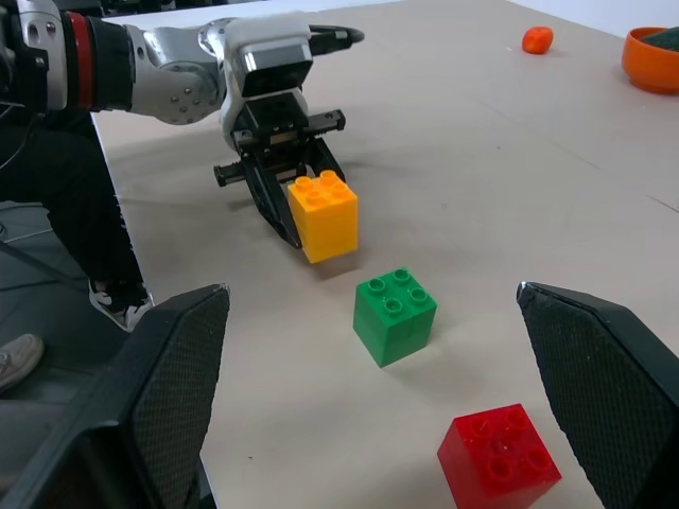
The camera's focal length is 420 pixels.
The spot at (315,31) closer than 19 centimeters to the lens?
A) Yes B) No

B

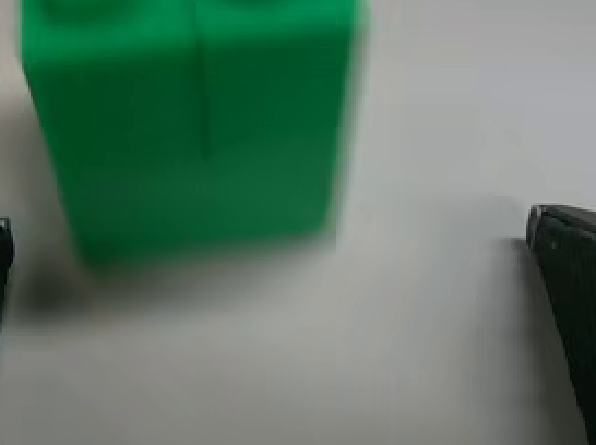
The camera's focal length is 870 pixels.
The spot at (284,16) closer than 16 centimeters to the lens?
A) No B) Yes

B

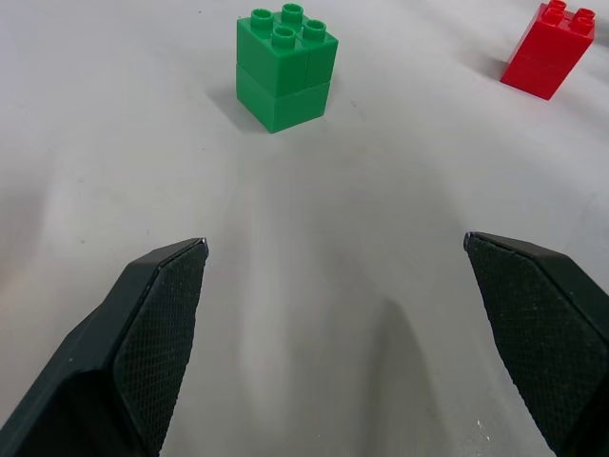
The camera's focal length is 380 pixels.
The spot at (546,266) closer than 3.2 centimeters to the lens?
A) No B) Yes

A

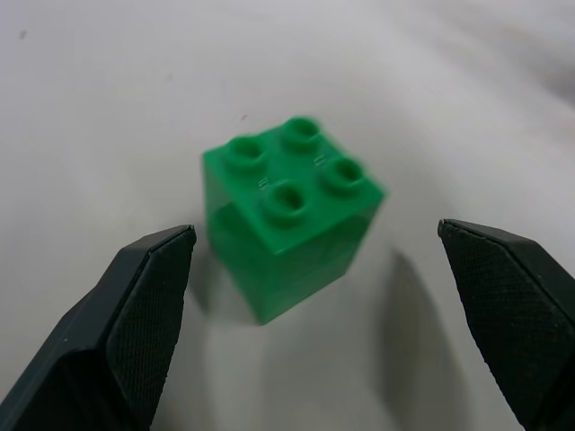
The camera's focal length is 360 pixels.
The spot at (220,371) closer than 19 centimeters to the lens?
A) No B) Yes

B

